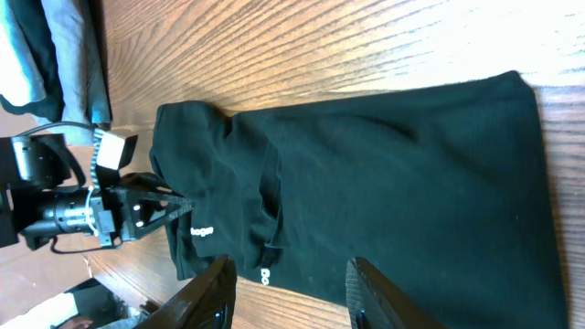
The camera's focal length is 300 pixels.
how far forward along the gripper's axis is the dark fabric at (395, 178) relative to the finger tips
Report lengths in inches.
approx. 4.5 inches
The dark fabric at (395, 178) on the left side of the tool? True or false?
false
